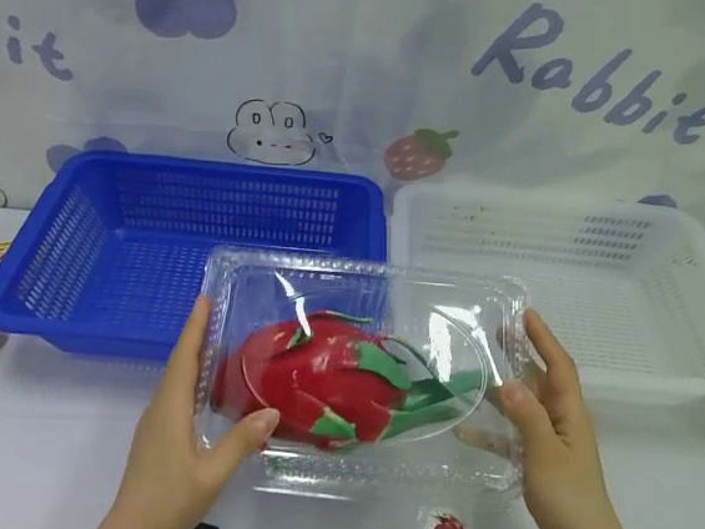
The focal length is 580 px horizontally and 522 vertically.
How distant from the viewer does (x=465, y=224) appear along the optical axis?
69.4 centimetres

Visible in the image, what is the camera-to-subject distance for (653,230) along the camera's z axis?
2.271ft

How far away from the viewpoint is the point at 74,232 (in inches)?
23.82

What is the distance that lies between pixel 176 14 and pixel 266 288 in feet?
1.020

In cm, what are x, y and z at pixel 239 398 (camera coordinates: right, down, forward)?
(-7.0, 9.2, 35.0)

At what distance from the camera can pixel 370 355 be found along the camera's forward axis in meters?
0.349

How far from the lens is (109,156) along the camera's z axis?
631 millimetres

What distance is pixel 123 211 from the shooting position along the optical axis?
669mm

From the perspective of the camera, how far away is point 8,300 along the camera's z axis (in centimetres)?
48.9

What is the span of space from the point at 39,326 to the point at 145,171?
22.7 cm

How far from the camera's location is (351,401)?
0.353 m

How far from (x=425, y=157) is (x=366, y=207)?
0.086 meters

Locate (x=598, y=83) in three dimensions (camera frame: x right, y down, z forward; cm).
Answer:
(23.0, -18.8, 56.4)

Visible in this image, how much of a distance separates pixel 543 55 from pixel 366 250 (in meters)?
0.253

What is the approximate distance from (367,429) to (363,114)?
36.6 cm

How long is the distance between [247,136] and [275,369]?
1.189 feet

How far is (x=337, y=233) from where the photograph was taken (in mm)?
689

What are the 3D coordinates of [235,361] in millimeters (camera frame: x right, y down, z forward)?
(-72, 67, 351)
